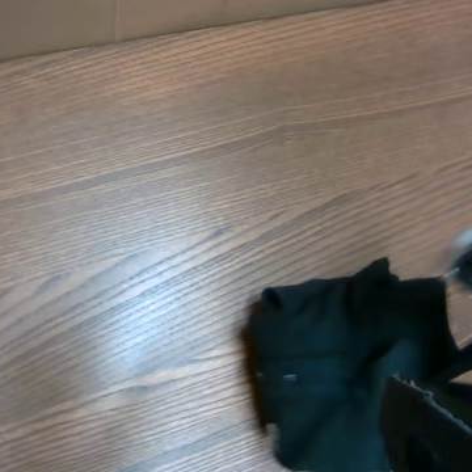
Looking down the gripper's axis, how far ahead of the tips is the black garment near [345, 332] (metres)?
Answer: Around 0.269 m to go.
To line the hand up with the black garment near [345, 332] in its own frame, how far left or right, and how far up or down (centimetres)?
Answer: Move the gripper 16.5 cm to the right and 20.0 cm down.
